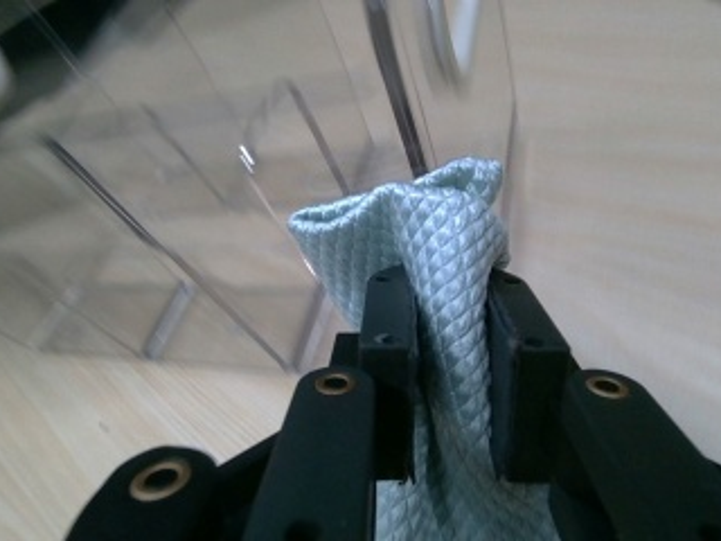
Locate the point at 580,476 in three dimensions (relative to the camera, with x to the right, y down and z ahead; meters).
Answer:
(0.027, 0.025, 0.058)

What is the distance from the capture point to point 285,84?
37.4 centimetres

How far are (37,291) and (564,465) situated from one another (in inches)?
12.86

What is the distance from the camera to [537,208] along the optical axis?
21.6cm

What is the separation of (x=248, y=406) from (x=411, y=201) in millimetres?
141

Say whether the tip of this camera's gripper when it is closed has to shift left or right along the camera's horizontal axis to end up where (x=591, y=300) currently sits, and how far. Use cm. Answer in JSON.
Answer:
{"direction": "right", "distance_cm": 7.1}

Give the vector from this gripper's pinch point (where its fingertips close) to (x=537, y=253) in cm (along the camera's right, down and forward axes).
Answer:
(5.8, -1.4, 8.9)

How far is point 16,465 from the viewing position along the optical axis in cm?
22.4

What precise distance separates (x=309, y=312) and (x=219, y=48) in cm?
34.9

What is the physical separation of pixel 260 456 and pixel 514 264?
0.159 m

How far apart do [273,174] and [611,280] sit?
0.660 ft

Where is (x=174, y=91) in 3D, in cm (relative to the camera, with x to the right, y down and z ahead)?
(-15.9, -15.4, 43.2)

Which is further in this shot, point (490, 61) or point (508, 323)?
point (490, 61)

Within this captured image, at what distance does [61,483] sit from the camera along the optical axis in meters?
0.210

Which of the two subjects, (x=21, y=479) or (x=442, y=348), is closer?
(x=442, y=348)

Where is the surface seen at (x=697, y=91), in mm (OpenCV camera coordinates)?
(166, -88, 228)

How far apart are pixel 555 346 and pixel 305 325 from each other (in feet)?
0.521

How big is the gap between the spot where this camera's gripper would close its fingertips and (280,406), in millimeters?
109

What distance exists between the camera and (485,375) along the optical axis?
0.083 meters

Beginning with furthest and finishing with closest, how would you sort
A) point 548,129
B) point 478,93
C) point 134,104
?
1. point 134,104
2. point 478,93
3. point 548,129

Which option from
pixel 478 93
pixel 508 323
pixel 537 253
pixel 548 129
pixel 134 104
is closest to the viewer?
pixel 508 323

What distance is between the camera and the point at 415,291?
0.303 ft

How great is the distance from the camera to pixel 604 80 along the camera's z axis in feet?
0.841

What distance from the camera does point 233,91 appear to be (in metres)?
0.395

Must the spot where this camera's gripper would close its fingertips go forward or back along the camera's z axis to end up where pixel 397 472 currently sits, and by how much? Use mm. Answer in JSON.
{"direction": "back", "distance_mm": 38}

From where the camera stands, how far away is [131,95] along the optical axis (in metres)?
0.457

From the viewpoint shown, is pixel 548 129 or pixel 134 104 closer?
pixel 548 129
